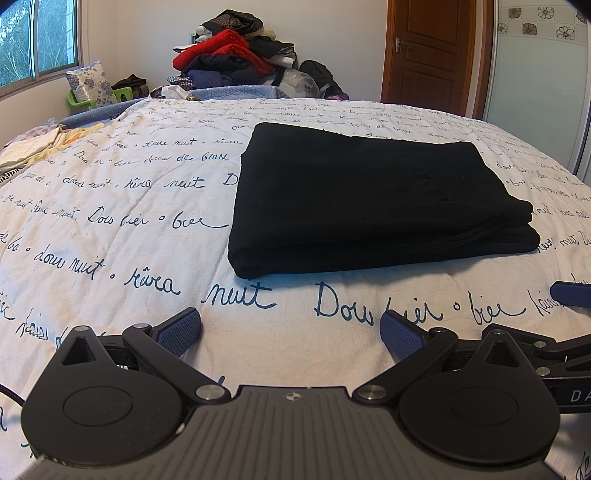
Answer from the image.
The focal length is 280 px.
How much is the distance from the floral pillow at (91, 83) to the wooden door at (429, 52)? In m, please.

2.927

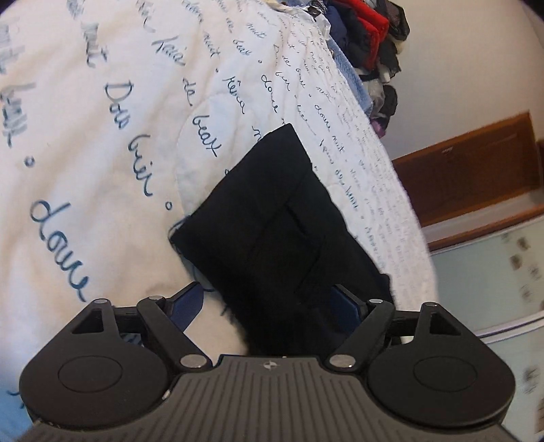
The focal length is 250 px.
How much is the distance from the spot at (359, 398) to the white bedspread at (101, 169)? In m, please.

0.149

